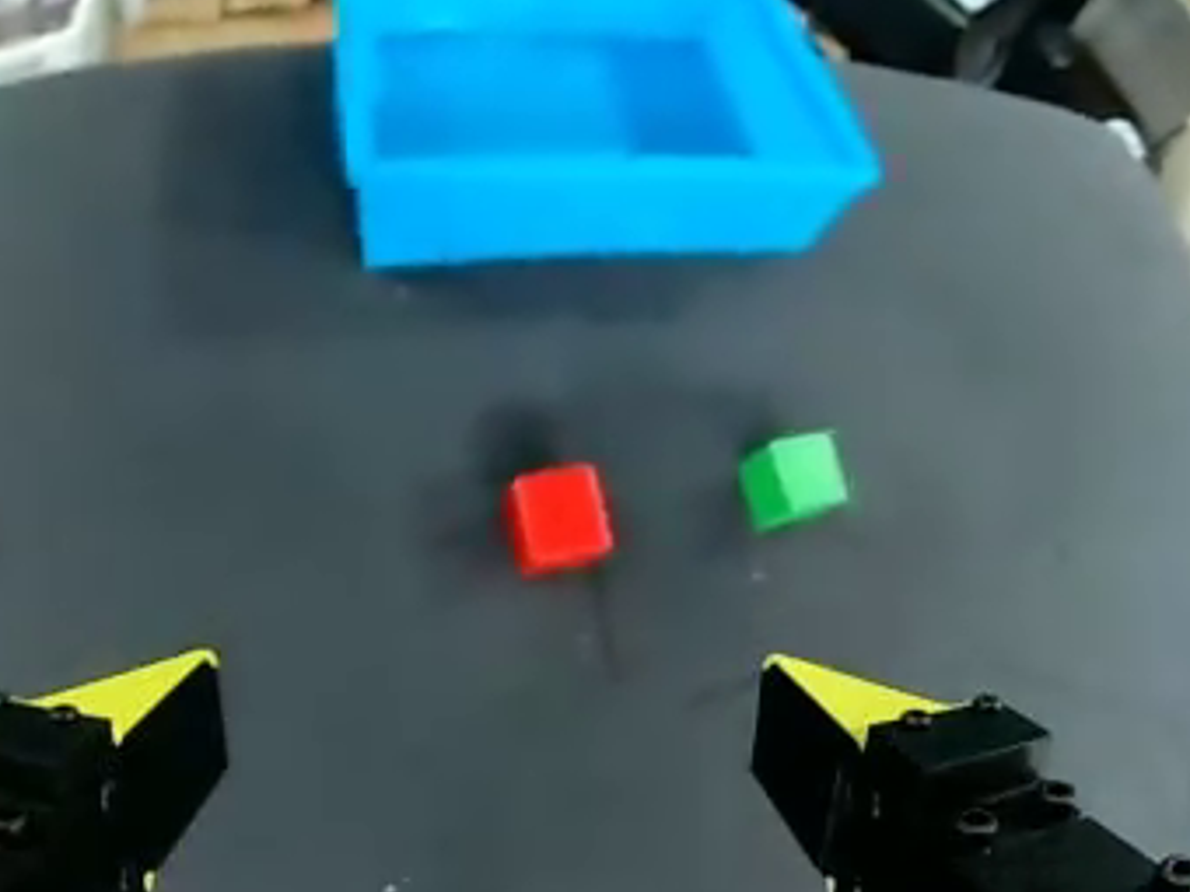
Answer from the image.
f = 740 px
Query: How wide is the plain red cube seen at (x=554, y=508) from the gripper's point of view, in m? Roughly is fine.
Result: 0.03m
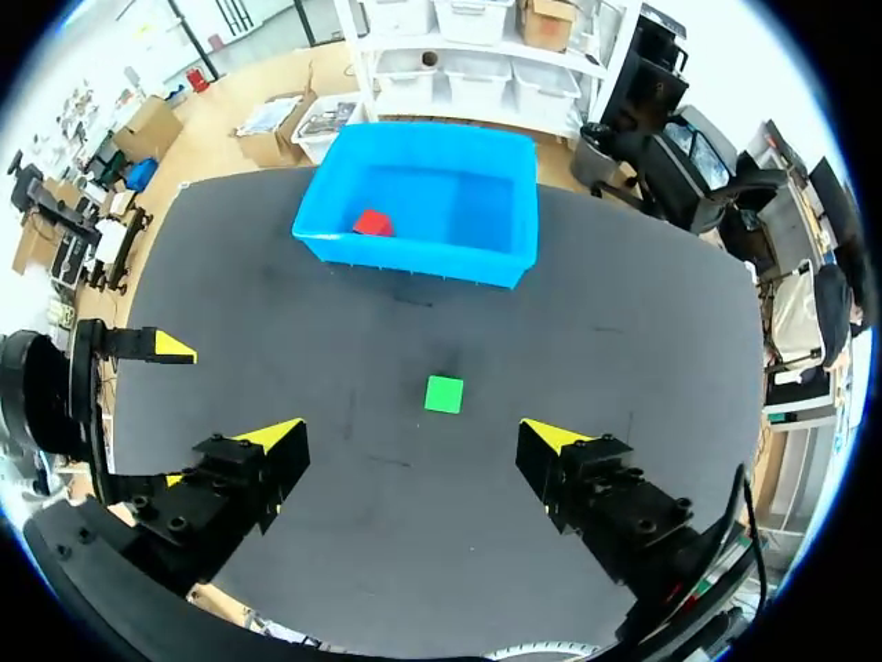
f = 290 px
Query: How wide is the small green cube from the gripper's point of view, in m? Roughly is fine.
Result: 0.03m
